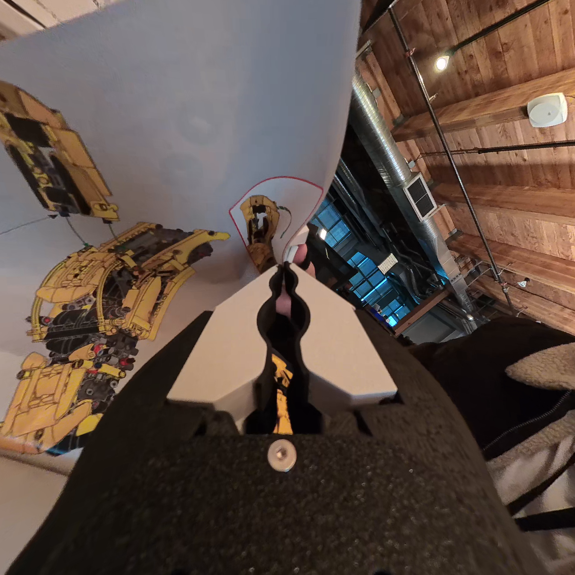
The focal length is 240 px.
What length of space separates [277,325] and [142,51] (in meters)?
0.286

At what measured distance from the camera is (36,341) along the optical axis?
0.140 m

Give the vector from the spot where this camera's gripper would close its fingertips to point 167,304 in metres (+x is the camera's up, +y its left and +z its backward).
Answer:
(-0.026, 0.084, -0.015)

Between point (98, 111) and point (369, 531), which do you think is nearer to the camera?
point (369, 531)

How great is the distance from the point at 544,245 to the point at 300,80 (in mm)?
5054

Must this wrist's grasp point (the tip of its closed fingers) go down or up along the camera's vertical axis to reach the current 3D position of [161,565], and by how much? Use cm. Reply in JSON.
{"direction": "down", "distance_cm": 5.7}

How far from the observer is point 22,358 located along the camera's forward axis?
5.16 inches

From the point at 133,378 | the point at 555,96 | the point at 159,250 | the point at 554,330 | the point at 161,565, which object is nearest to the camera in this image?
the point at 161,565

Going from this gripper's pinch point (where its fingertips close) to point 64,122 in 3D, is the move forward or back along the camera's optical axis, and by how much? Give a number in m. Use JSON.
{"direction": "back", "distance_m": 0.049}

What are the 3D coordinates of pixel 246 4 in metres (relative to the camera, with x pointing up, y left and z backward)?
(0.096, 0.014, -0.082)

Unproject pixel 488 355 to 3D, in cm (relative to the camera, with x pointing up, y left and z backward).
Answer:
(-11.1, -32.9, -39.4)

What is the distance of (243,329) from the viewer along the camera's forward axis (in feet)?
0.284

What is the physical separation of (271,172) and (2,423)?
6.58 inches

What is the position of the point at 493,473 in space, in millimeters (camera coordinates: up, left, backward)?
(-254, -281, -329)

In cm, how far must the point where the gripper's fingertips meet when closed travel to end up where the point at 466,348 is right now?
43.7

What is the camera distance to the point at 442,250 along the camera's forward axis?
4.461 m

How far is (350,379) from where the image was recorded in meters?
0.069

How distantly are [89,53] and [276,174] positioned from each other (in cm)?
8.2

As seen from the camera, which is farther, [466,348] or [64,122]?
[466,348]

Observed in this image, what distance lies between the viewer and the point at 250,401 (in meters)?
0.069

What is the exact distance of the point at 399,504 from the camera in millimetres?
43

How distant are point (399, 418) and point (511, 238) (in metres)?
5.348

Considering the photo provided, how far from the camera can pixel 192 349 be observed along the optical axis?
78 mm

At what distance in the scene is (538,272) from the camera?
11.576ft

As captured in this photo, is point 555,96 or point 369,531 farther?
point 555,96

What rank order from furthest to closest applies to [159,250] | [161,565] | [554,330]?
1. [554,330]
2. [159,250]
3. [161,565]

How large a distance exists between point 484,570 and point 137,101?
0.544ft
